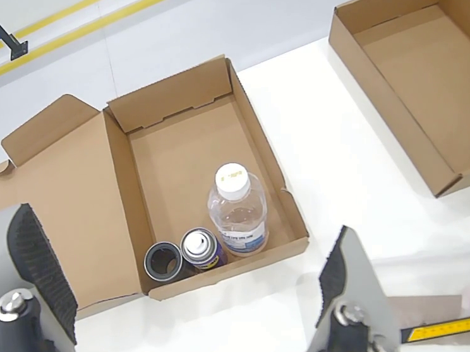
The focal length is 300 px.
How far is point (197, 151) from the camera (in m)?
0.500
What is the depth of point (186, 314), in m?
0.425
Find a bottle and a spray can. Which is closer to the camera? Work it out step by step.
Bottle: at (238, 208), depth ≈ 29.4 cm
Spray can: at (202, 250), depth ≈ 34.1 cm
Depths: 29.4 < 34.1
Answer: bottle
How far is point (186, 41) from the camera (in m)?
1.732
